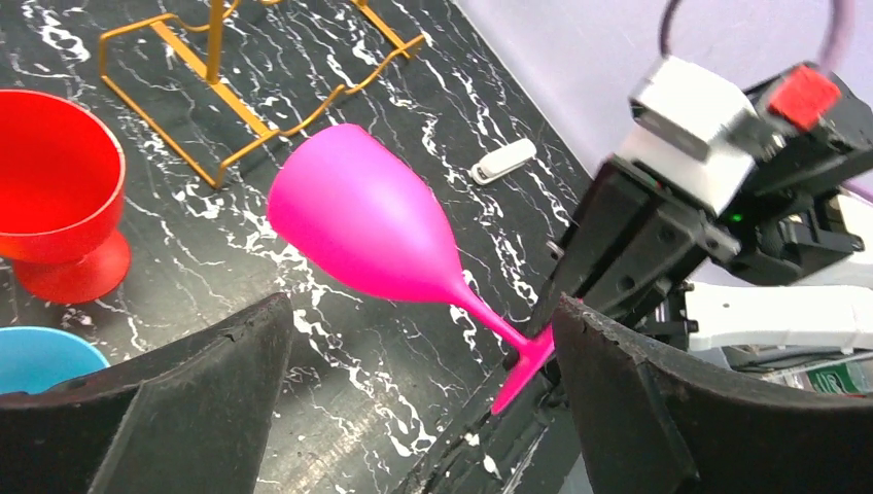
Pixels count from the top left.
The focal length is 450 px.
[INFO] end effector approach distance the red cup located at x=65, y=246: 7 cm
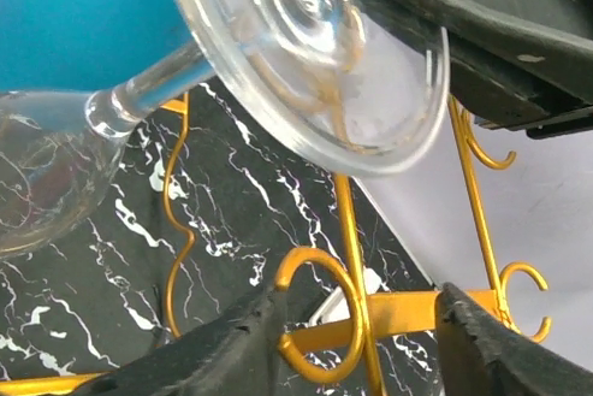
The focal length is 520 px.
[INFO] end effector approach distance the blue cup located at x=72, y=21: 12 cm
